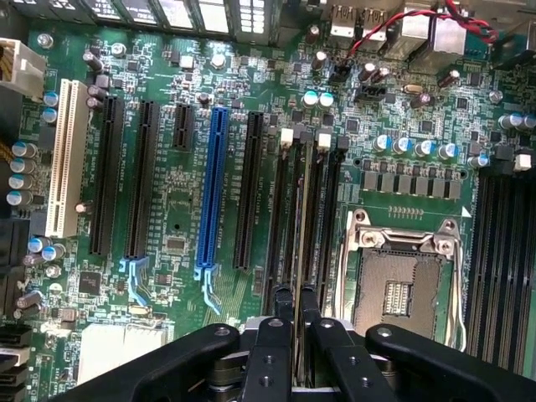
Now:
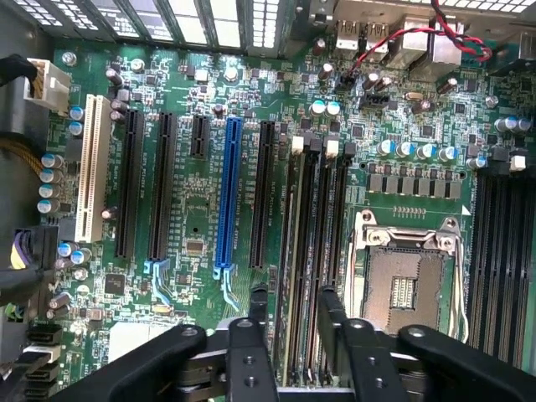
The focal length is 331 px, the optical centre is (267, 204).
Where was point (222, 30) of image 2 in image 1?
[207, 14]
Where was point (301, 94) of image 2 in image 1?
[292, 84]
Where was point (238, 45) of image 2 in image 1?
[226, 30]
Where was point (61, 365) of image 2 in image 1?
[30, 368]
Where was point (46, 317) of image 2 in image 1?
[14, 317]
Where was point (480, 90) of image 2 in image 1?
[484, 84]
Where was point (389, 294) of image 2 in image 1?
[382, 299]
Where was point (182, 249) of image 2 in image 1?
[162, 246]
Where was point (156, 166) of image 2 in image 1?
[135, 157]
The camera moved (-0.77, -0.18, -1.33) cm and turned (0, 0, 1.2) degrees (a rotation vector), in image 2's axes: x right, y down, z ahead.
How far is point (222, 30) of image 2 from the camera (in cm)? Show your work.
Match in image 1: (207, 14)
Lens distortion: small
With the camera's turn undone = (207, 14) rotated by (0, 0, -1.2) degrees = (203, 15)
Parallax in x = 203 - 222 = -19 px
Pixels from centre = 203 - 267 = -64 px
Depth = (focal length * move right - pixels from centre * move ahead) / parallax = (331 * (-0.77) - (-64) * (-1.33)) / (-19) = (-254.87 - 85.12) / (-19) = -339.99 / (-19) = 17.9 cm
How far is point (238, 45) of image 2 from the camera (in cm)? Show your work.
Match in image 1: (226, 30)
Lens distortion: small
With the camera's turn undone = (226, 30) rotated by (0, 0, -1.2) degrees = (222, 31)
Parallax in x = 222 - 238 = -16 px
Pixels from centre = 222 - 267 = -45 px
Depth = (focal length * move right - pixels from centre * move ahead) / parallax = (331 * (-0.77) - (-45) * (-1.33)) / (-16) = (-254.87 - 59.85) / (-16) = -314.72 / (-16) = 19.7 cm
